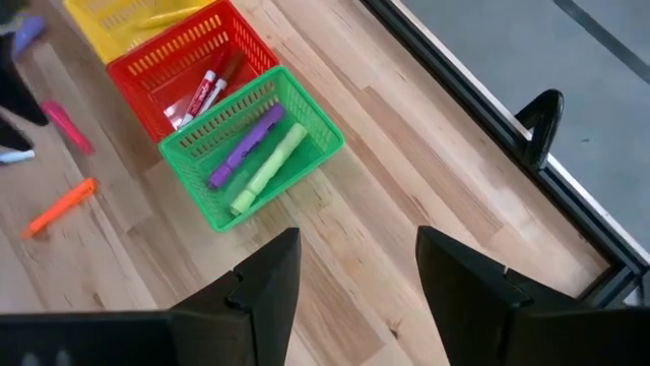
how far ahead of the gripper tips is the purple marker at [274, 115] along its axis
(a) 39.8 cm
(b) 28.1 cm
b
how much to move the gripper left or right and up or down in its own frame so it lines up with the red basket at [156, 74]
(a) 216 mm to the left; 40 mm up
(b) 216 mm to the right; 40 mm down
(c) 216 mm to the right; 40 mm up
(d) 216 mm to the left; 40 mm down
a
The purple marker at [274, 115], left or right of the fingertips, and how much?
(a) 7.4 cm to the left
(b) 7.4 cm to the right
a
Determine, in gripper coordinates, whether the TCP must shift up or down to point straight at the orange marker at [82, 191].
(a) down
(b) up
a
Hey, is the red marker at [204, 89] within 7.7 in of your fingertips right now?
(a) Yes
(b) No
b
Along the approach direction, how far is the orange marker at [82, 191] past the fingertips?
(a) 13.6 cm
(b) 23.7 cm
b
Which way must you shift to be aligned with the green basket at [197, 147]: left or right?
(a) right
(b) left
b
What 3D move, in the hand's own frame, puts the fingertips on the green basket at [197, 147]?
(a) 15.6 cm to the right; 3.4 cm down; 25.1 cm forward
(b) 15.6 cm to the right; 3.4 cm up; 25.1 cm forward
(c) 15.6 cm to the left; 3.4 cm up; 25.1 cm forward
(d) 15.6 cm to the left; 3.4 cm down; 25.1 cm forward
d
